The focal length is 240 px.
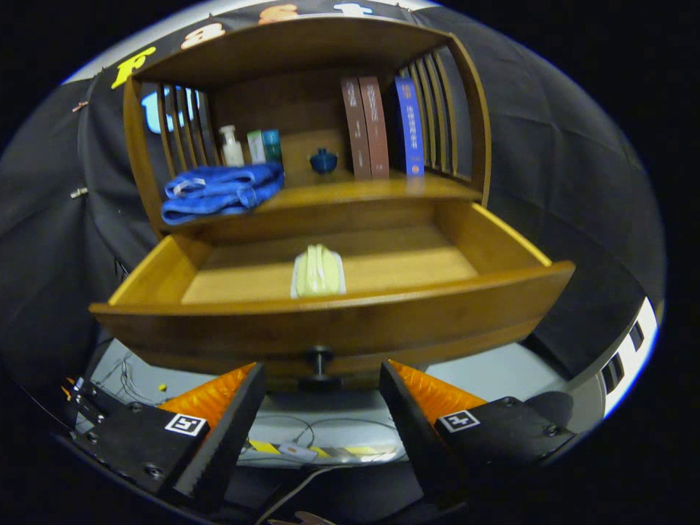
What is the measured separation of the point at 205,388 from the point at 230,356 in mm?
88

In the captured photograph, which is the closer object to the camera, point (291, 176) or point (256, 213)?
point (256, 213)

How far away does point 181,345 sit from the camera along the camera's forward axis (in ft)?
0.519

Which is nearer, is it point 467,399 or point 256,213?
point 467,399

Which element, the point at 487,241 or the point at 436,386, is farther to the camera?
the point at 487,241

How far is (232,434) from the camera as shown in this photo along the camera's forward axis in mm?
60

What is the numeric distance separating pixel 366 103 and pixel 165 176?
90.2cm

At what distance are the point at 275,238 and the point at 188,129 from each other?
14.29 inches

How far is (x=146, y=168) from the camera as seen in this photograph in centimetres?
24.0

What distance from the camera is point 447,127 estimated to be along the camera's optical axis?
0.377 m

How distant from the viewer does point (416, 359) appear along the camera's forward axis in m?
0.191

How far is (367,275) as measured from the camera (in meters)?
0.363

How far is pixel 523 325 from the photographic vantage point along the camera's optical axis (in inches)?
7.48

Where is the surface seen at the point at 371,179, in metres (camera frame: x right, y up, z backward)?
(0.045, 0.185, -0.437)

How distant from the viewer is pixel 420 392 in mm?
96

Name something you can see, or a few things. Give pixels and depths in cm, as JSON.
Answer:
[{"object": "pale yellow folded cloth", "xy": [318, 271], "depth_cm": 32.1}, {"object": "wooden countertop", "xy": [360, 192], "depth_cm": 35.5}, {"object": "small white bottle", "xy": [230, 146], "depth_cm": 43.5}, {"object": "wooden drawer", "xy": [493, 248], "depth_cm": 30.0}, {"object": "little blue lidded pot", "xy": [323, 160], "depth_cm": 48.2}, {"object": "crumpled blue towel", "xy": [218, 192], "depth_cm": 29.9}]

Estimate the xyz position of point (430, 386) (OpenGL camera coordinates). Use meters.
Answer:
(0.043, -0.070, -0.100)

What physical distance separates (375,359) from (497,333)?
0.124 m
